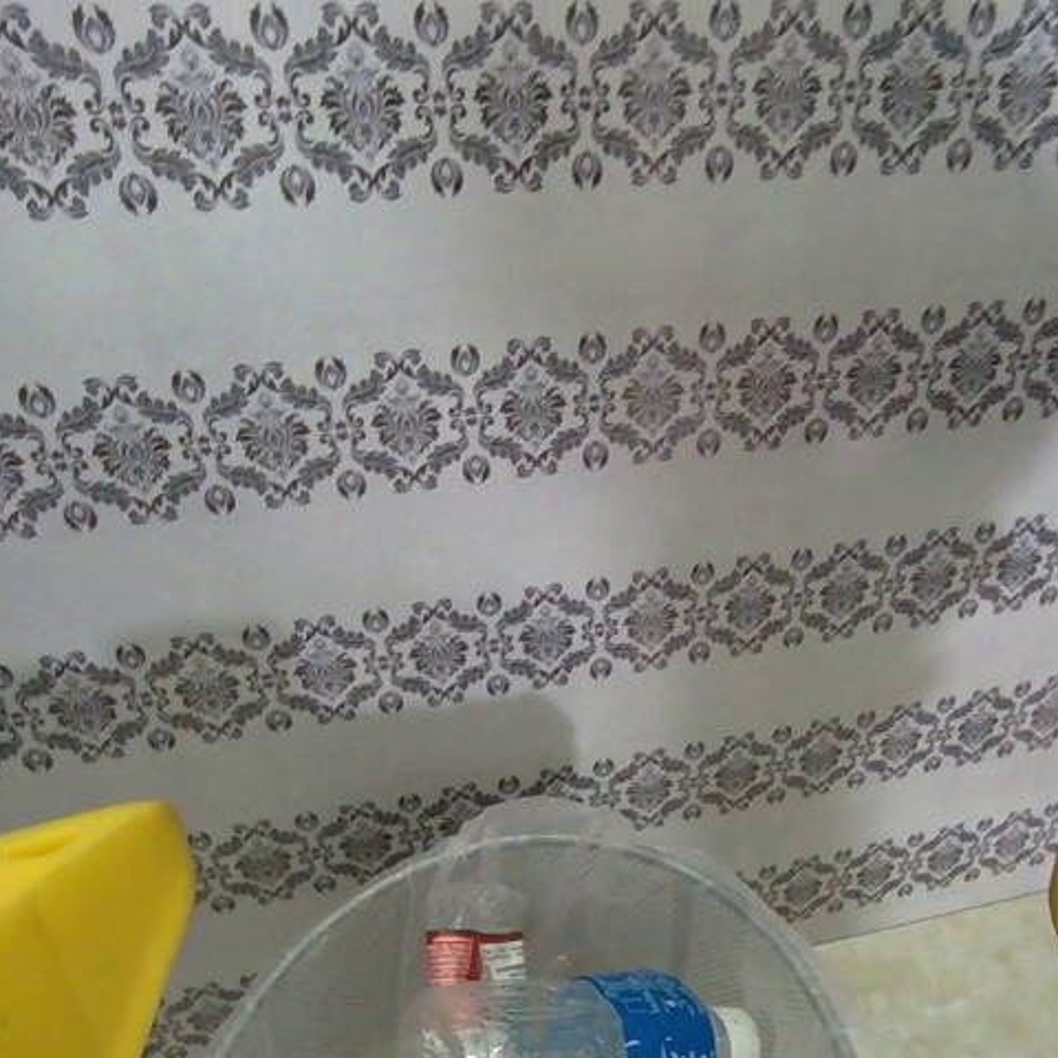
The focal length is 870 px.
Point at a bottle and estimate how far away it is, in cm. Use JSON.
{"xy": [616, 1015], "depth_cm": 34.3}
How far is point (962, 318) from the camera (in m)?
0.447
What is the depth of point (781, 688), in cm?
54.6
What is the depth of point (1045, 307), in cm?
45.6
